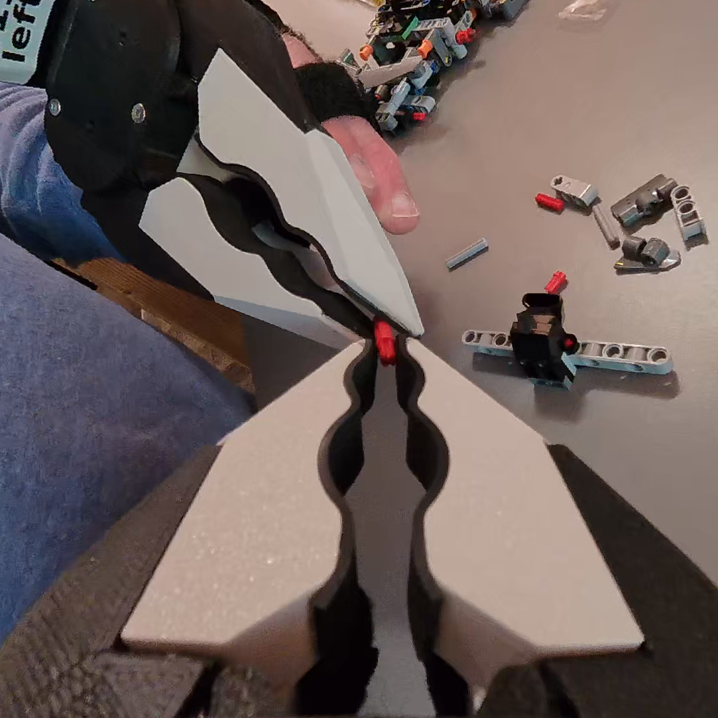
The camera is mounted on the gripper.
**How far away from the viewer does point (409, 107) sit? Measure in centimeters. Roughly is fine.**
37 centimeters

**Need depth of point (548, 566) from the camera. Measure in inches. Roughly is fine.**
3 inches

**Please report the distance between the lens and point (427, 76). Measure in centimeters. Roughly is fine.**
35 centimeters

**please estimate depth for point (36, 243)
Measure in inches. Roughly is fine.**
13 inches

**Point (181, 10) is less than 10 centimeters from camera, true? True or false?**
false

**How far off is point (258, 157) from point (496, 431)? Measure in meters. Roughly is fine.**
0.11 meters

